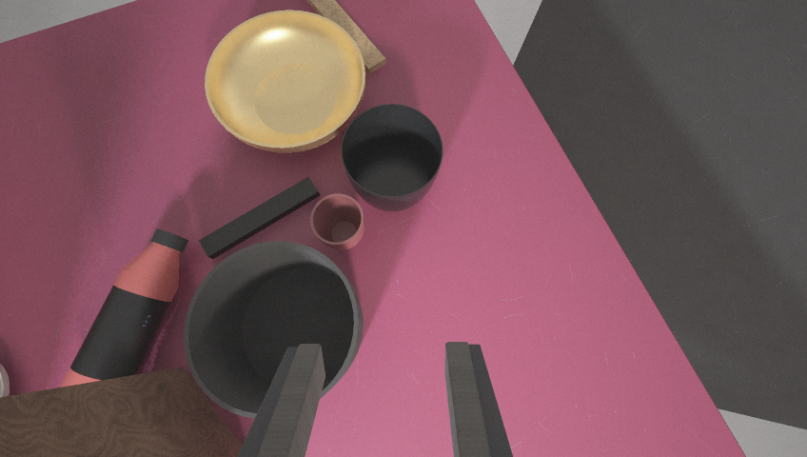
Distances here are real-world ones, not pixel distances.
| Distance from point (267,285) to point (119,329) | 126 mm |
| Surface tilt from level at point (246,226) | 0 degrees |
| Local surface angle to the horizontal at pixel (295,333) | 0 degrees |
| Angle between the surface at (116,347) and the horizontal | 33 degrees |
